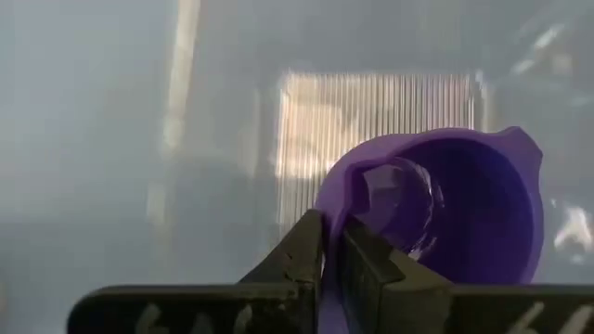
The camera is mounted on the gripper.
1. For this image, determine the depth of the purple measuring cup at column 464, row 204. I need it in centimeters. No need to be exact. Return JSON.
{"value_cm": 13}
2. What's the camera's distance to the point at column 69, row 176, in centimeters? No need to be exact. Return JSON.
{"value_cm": 18}
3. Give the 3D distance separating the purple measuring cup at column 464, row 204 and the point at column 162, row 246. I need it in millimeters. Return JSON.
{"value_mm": 161}
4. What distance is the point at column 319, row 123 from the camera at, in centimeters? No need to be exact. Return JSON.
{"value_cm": 17}
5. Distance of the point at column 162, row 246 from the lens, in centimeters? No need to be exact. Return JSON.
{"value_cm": 18}
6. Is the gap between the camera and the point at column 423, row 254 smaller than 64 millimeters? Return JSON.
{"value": false}
